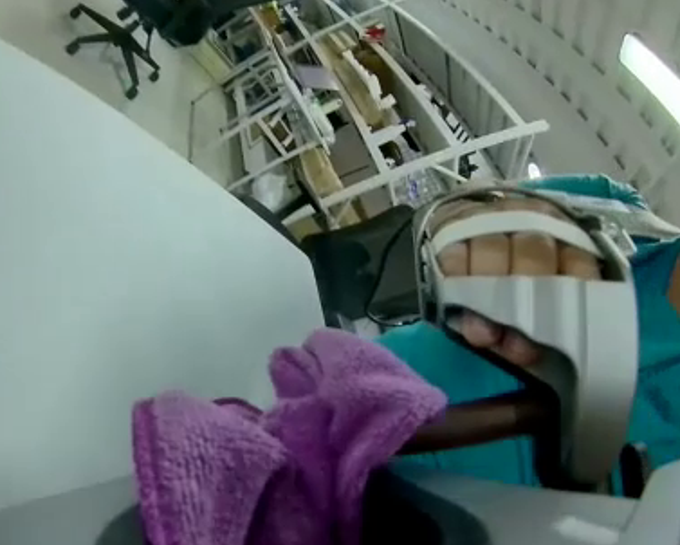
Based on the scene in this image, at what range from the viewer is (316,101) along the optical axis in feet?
5.742

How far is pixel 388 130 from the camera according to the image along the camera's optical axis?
179.0 cm

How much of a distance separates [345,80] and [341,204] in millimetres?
1072

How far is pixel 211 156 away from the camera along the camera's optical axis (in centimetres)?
173.1

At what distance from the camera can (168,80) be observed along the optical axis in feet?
5.170

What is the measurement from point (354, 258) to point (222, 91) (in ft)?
7.996

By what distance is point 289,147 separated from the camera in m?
1.708

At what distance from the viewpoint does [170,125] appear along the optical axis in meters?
1.407

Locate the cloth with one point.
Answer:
(273, 457)

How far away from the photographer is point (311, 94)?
1.745 m

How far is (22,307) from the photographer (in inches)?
2.45

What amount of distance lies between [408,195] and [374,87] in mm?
822

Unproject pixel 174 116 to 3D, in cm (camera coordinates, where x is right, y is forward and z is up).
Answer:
(-100.5, 147.4, 106.5)

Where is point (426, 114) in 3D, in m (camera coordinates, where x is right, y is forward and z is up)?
(0.590, 1.732, 1.033)

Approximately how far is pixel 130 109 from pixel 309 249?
1.245 meters
